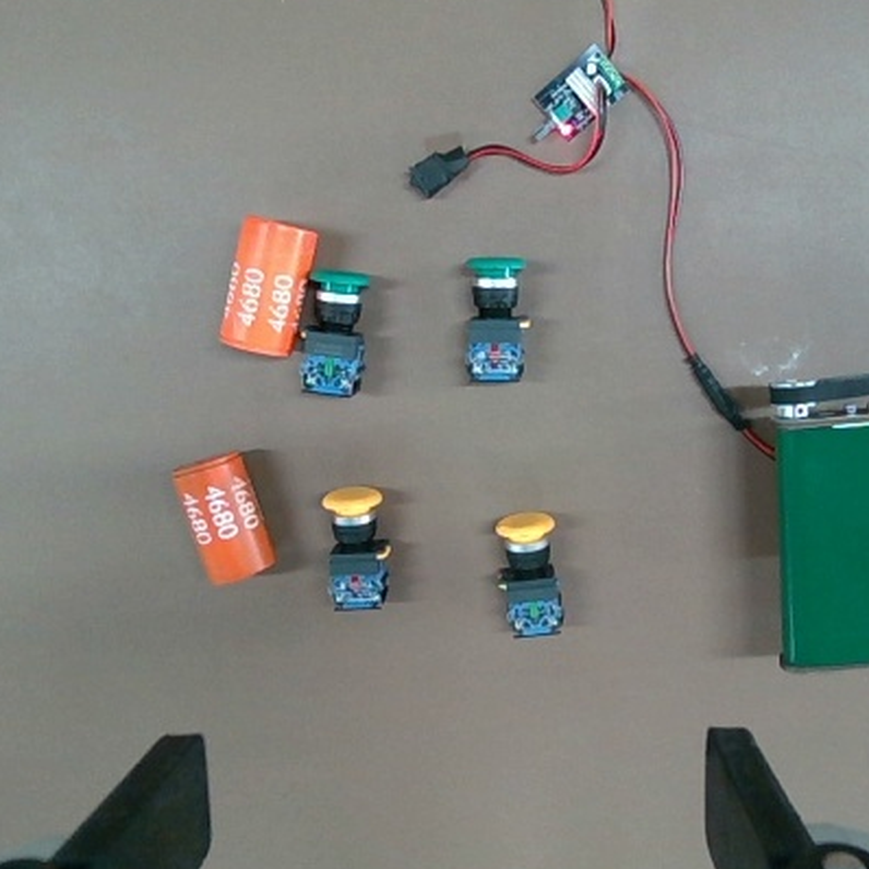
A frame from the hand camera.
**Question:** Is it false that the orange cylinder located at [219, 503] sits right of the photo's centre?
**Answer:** yes

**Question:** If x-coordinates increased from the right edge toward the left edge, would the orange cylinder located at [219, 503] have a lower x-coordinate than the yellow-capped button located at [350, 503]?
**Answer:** no

